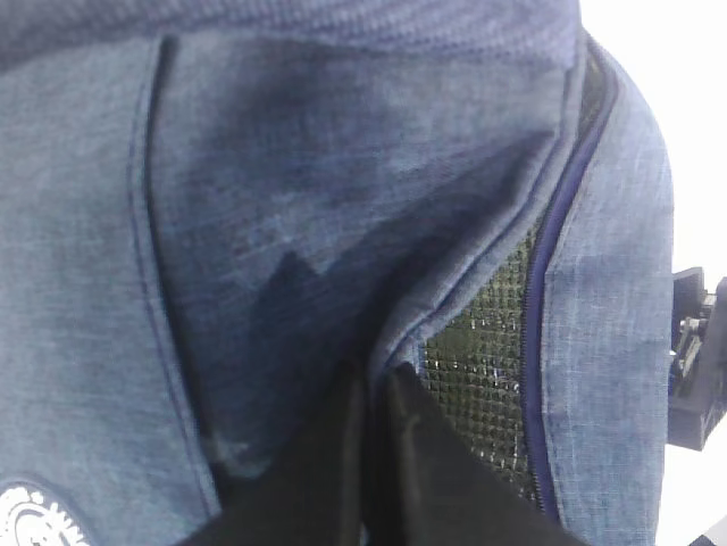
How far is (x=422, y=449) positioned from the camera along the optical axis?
0.08 meters

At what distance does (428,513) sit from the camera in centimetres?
6.9

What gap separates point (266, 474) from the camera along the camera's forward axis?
0.250 ft

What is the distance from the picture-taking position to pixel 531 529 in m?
0.06

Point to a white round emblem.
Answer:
(34, 518)

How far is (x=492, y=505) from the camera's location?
69mm

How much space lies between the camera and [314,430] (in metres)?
0.09

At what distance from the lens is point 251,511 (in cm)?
6.7

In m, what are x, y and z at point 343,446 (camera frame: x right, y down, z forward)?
(-0.003, 0.029, 0.085)

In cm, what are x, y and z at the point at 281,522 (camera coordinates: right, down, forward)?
(-0.9, 3.1, 6.5)

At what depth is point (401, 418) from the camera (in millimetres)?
90
